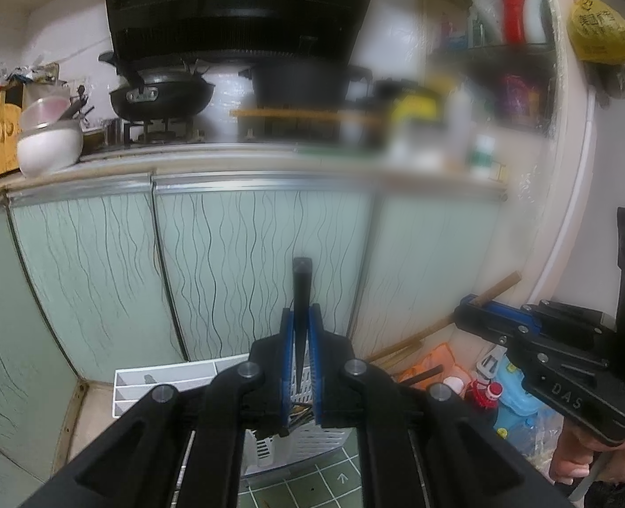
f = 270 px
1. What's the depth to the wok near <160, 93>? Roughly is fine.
504 millimetres
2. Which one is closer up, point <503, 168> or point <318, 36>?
point <503, 168>
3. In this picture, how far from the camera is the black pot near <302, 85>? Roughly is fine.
613 millimetres
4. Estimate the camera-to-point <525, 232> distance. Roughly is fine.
584 millimetres
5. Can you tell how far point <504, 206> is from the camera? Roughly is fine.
650 millimetres
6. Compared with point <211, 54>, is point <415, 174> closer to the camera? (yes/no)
yes
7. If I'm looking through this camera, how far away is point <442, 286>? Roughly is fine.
722 millimetres
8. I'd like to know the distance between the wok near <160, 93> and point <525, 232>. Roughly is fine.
1013 millimetres
